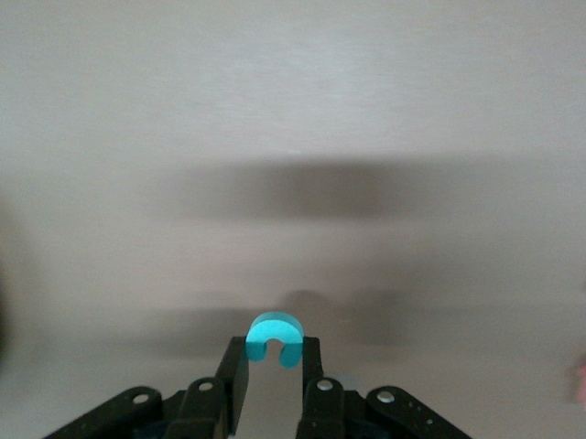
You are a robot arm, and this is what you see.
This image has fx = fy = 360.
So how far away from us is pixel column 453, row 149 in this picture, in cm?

Somewhere near 16.9 centimeters.

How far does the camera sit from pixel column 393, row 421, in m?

The camera is 0.098 meters from pixel column 393, row 421.

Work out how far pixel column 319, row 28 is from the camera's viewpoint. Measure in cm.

Somewhere near 16.1 centimeters.

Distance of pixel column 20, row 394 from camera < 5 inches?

No

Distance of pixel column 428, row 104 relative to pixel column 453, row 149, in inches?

Roughly 1.0 inches in a straight line.

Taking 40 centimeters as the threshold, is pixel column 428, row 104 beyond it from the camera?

No

